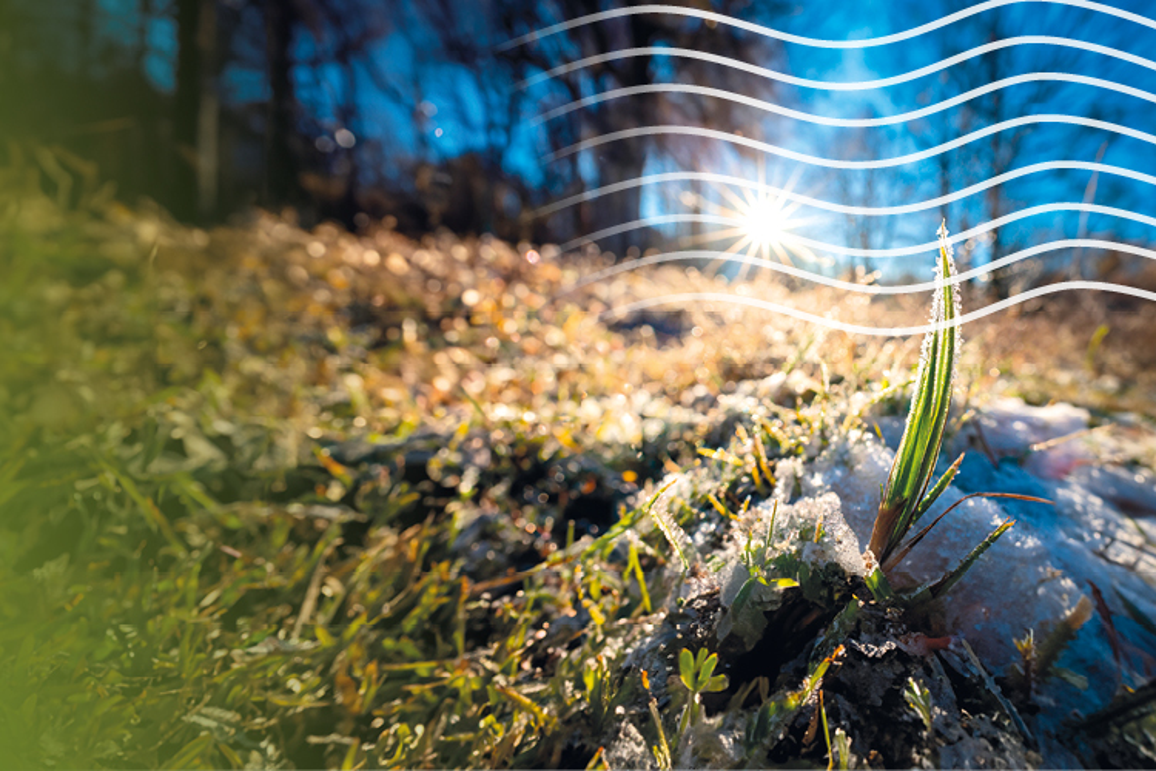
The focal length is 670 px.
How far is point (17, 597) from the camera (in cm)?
25.1
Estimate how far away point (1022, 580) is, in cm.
18.4
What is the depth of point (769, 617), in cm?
18.7
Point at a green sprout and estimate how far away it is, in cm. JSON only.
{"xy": [925, 451], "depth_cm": 16.8}
